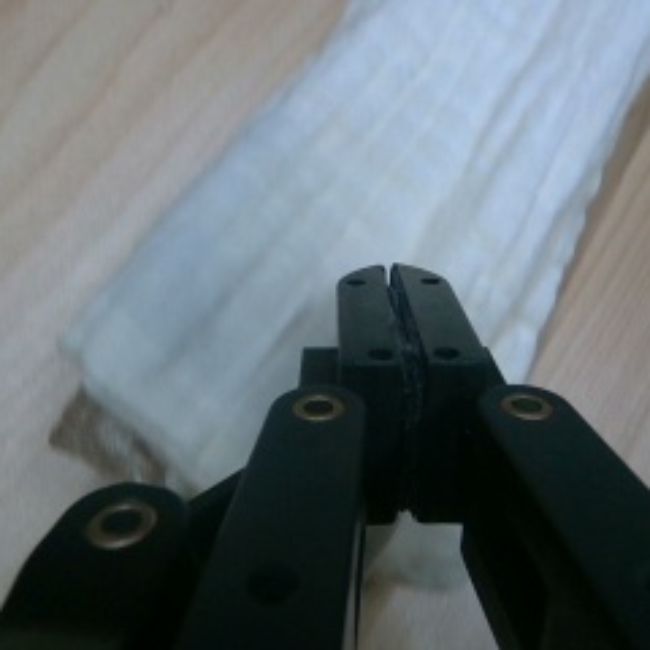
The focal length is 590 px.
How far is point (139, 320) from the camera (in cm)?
11.8
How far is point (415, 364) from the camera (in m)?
0.090
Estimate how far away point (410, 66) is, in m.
0.151
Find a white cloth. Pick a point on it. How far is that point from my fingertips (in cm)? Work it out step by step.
Where the fingertips would meet: pixel (399, 335), depth ≈ 11.2 cm
White cloth: pixel (421, 158), depth ≈ 14.2 cm
Forward = object depth − fingertip depth = 14.2 − 11.2 = 3.0 cm
Right of the fingertips ≈ 0.8 cm
Down from the fingertips ≈ -4.2 cm
Total distance = √(forward² + right² + down²) = √(3.0² + 0.8² + (-4.2)²) = 5.2 cm
